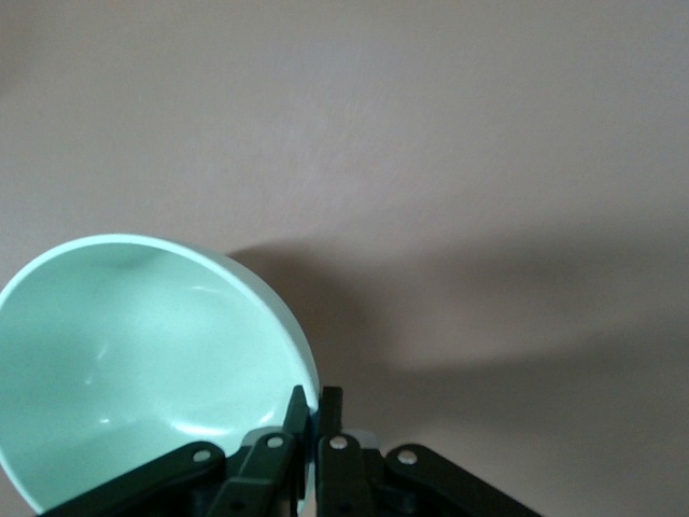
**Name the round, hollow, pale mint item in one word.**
Bowl

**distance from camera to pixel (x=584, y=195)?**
approx. 17.9 cm

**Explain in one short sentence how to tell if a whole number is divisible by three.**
Add up its digits and check whether the sum is divisible by three.

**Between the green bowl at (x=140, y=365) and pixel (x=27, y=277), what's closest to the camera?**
pixel (x=27, y=277)

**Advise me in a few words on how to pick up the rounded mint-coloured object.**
Grip its rim gently

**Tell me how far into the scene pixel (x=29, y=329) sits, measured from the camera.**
approx. 16.0 cm

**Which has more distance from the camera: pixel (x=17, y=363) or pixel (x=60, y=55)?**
pixel (x=60, y=55)

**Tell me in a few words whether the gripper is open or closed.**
Closed, or nearly closed

